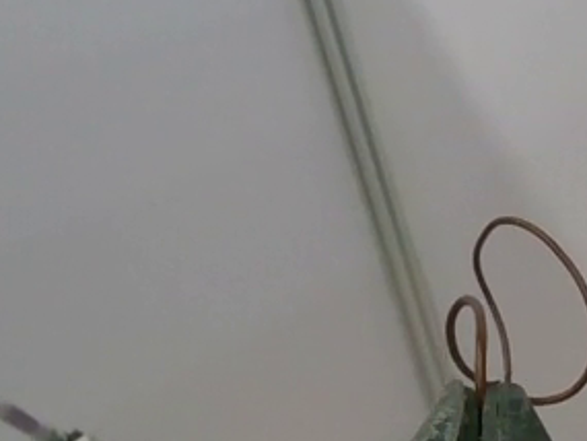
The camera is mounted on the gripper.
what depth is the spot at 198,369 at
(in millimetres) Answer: approximately 922 millimetres
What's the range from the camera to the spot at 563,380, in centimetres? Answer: approximately 94.5 centimetres
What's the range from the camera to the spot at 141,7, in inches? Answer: approximately 34.9 inches
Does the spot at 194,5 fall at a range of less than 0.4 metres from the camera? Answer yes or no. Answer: no
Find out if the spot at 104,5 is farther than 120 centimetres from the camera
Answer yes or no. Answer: no
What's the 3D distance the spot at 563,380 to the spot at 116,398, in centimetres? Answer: approximately 45.9 centimetres
